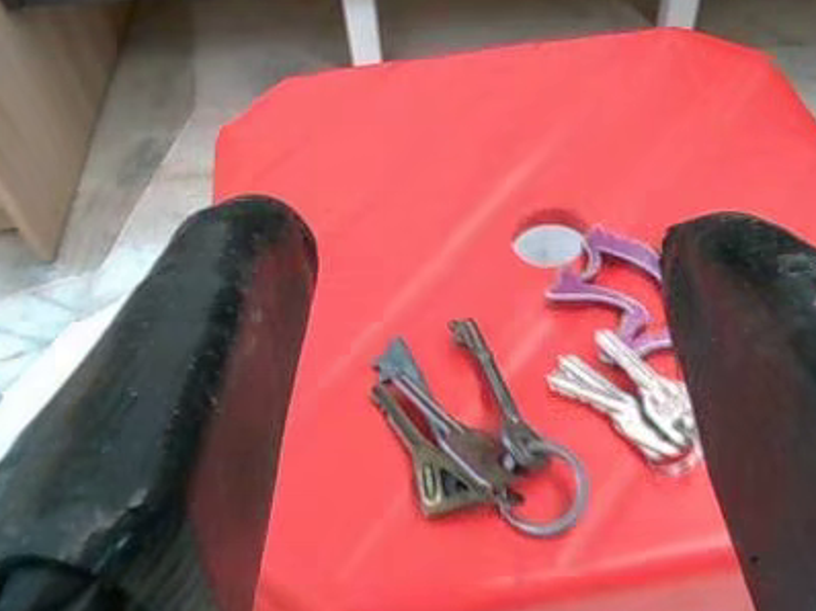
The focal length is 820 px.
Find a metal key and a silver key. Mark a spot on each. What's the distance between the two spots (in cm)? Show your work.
Metal key: pixel (665, 400), depth ≈ 24.5 cm
Silver key: pixel (579, 382), depth ≈ 25.4 cm
Difference in the image plane ≈ 2.5 cm
Depth difference = 25.4 − 24.5 = 0.9 cm
Straight-line distance = √(difference in the image plane² + depth difference²) = √(2.5² + 0.9²) = 2.7 cm
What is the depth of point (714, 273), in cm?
8.6
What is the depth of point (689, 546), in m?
0.228
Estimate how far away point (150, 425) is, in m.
0.060
